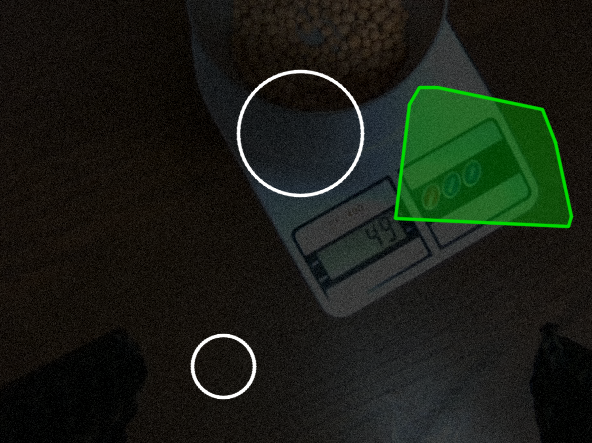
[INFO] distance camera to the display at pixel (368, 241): 25.0 centimeters.
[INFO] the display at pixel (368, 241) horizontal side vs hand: Right.
